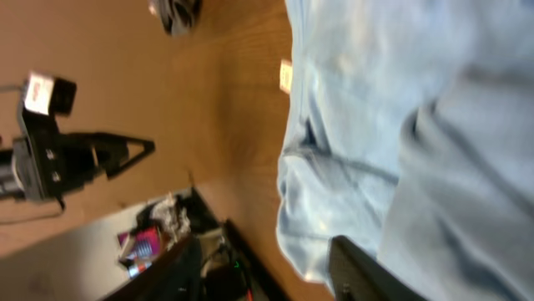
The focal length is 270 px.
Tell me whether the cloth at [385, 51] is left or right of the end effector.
Looks like right.

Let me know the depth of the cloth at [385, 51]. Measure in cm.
Looks like 14.6 centimeters.

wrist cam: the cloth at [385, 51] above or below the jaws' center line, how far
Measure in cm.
Estimate: 5.9 centimeters up.

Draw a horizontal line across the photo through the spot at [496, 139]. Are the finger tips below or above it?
In the photo, the finger tips are below the spot at [496, 139].

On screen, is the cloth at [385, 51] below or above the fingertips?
The cloth at [385, 51] appears above the fingertips in the image.

